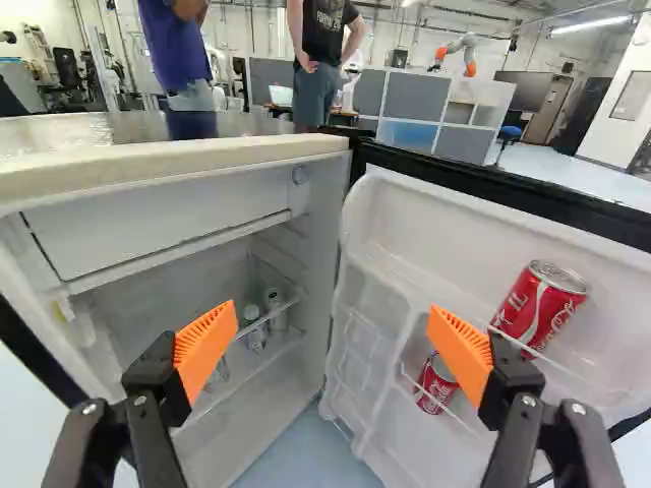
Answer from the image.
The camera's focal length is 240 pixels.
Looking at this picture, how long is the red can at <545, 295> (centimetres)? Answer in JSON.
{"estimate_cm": 8.5}

